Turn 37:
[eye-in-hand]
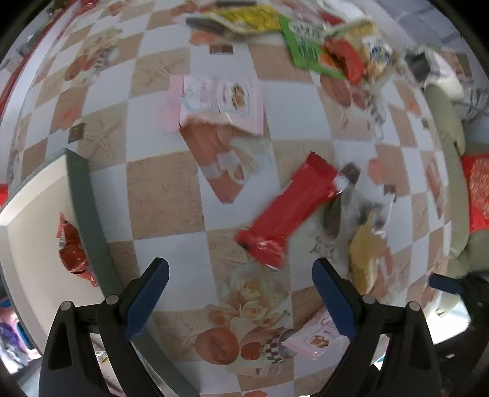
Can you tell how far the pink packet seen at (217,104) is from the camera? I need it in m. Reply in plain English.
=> From where the picture was taken, the pink packet seen at (217,104) is about 0.128m away.
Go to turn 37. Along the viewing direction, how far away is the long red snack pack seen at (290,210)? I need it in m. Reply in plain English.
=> The long red snack pack seen at (290,210) sits 0.138m from the camera.
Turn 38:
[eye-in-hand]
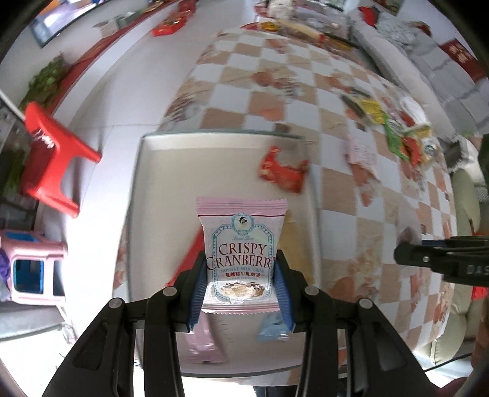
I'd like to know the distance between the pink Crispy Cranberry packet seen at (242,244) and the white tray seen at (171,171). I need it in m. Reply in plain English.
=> The distance from the pink Crispy Cranberry packet seen at (242,244) to the white tray seen at (171,171) is 0.167m.
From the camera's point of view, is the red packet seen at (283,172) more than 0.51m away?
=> No
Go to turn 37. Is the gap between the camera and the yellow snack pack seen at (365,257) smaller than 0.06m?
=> No
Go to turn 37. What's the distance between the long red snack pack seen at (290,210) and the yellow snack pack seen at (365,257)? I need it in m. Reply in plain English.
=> The Euclidean distance from the long red snack pack seen at (290,210) to the yellow snack pack seen at (365,257) measures 0.079m.
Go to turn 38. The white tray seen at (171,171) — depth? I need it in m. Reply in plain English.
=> The estimated depth of the white tray seen at (171,171) from the camera is 0.231m.
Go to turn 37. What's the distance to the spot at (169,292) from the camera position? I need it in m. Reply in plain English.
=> Along the camera's viewing axis, the spot at (169,292) is 0.139m out.
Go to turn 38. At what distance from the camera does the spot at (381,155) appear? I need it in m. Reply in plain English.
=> The depth of the spot at (381,155) is 0.276m.
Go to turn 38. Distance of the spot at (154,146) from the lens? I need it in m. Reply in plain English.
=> The photo places the spot at (154,146) at a depth of 0.228m.
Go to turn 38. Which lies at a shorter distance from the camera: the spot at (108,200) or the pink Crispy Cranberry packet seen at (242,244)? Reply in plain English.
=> Weighing the spot at (108,200) against the pink Crispy Cranberry packet seen at (242,244) for camera distance, the nearer is the pink Crispy Cranberry packet seen at (242,244).
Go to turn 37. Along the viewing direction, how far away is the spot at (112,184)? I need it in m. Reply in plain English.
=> The depth of the spot at (112,184) is 0.135m.
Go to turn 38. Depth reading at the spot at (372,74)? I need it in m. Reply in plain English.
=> The spot at (372,74) has a depth from the camera of 0.365m.
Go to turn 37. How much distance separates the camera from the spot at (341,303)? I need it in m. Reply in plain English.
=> The range from the camera to the spot at (341,303) is 0.069m.
